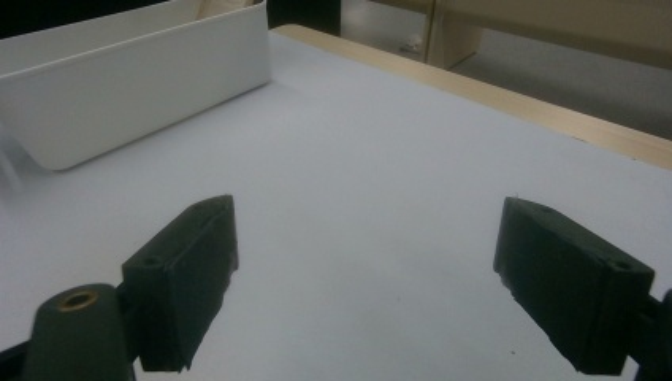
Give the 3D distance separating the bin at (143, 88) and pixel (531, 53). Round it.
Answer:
243 cm.
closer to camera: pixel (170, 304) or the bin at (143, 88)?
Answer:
Pixel (170, 304).
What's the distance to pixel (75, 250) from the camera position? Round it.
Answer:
25 cm.
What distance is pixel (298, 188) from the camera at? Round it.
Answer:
30 cm.
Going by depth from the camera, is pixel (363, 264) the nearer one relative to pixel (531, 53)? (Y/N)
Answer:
Y.
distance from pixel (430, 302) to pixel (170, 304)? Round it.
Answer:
18 cm.
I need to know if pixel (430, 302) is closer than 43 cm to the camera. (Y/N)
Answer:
Y.
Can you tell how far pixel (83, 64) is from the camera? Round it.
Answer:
29 cm.
